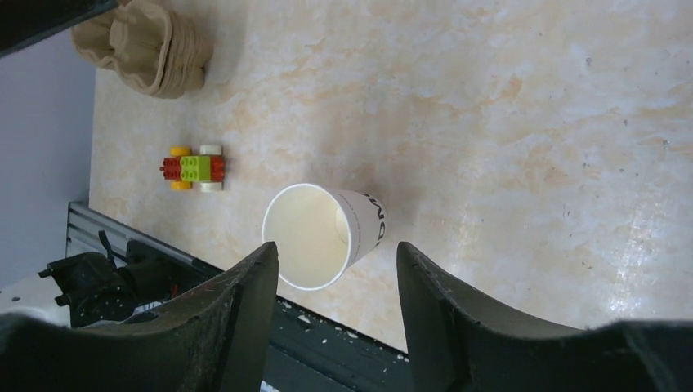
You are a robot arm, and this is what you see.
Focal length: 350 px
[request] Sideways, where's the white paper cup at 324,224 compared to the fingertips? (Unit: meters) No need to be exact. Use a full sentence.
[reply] The left-right offset of the white paper cup at 324,224 with respect to the end effector is 0.02 m to the left.
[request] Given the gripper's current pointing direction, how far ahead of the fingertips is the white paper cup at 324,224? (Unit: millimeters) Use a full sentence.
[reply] The approach depth from the fingertips to the white paper cup at 324,224 is about 147 mm.
